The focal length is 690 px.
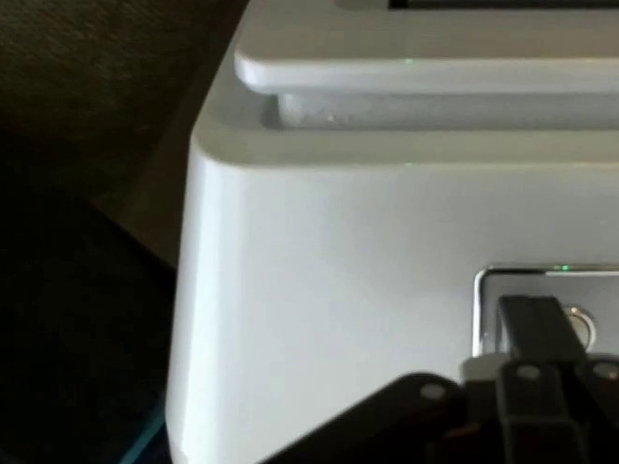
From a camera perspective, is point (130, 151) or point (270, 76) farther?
point (130, 151)

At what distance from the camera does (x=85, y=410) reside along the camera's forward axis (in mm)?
236

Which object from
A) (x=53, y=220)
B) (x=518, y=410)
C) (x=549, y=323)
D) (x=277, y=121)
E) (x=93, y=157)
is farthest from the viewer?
(x=93, y=157)

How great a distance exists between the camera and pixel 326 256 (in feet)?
0.582

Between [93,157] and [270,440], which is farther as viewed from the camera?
[93,157]

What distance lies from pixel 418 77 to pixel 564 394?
0.288 ft

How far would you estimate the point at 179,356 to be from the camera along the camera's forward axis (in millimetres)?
201

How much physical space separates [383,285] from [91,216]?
0.488ft

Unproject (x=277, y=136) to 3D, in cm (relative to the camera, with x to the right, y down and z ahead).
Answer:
(-0.8, -2.4, 18.1)

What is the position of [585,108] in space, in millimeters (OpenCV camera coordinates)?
(71, -32, 170)

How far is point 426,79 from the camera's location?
17.0 centimetres

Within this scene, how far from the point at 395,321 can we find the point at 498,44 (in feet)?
0.250

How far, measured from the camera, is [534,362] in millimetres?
127

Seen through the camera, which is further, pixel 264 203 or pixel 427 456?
pixel 264 203

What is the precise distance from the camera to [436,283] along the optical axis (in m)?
0.175

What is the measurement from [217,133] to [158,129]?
21.0 centimetres

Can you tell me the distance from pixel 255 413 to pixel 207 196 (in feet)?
0.201

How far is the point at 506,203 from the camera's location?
0.166m

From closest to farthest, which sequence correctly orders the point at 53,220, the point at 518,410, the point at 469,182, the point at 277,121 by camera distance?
the point at 518,410
the point at 469,182
the point at 277,121
the point at 53,220

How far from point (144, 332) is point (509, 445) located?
0.181 m

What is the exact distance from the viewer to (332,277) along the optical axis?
0.179 metres

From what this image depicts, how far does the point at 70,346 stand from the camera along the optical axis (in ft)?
0.788

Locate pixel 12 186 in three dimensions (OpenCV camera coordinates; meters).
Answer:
(-0.104, -0.016, 0.265)
